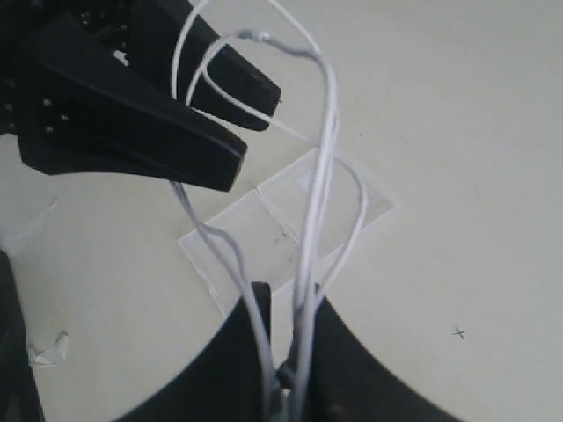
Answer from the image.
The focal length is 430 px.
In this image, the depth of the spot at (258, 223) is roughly 430 millimetres.
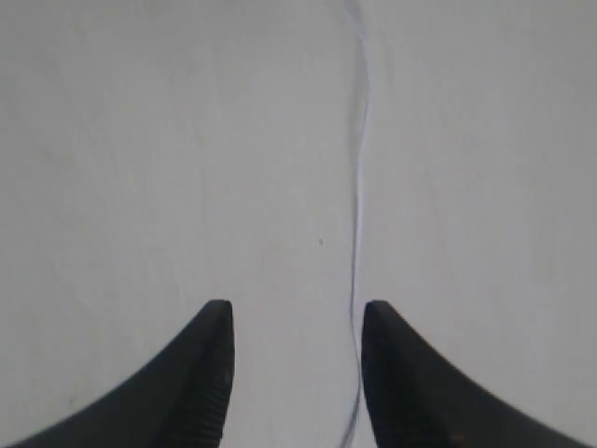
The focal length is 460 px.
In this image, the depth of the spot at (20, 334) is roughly 188 millimetres.
